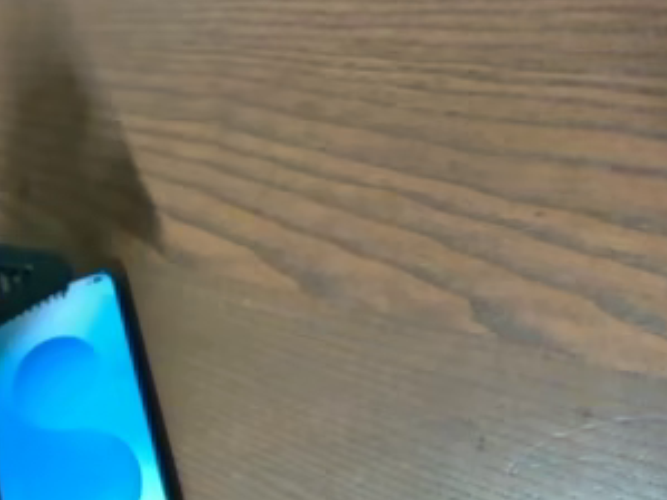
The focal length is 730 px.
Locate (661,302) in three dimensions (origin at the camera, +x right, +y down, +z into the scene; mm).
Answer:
(100, 16, 212)

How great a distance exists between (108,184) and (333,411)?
190 millimetres

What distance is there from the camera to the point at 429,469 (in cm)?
25.0

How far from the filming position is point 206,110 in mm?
355

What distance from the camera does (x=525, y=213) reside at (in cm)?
24.4

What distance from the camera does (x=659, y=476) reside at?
0.666 feet

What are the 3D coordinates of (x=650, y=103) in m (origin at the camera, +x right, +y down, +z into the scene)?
(0.100, -0.046, 0.225)

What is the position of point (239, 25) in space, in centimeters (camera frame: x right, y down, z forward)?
(-4.3, -10.4, 35.0)

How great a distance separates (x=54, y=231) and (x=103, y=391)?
11.8 centimetres

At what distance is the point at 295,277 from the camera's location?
0.303 m

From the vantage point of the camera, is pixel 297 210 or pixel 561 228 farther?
pixel 297 210

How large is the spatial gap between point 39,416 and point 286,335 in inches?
5.09

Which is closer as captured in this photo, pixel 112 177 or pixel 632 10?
pixel 632 10

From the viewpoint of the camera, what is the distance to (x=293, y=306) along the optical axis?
0.988 feet

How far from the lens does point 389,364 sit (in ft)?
0.878

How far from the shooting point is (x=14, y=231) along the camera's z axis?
1.449 ft

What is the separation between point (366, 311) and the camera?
27.8 cm

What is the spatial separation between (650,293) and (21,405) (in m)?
0.279

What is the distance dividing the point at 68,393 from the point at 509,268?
21.6 centimetres

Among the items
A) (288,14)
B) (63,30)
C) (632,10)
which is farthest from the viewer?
(63,30)

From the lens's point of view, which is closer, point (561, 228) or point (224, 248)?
point (561, 228)

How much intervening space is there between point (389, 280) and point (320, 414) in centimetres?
6.0

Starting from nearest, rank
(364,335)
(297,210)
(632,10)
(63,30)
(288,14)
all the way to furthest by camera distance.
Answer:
1. (632,10)
2. (364,335)
3. (297,210)
4. (288,14)
5. (63,30)
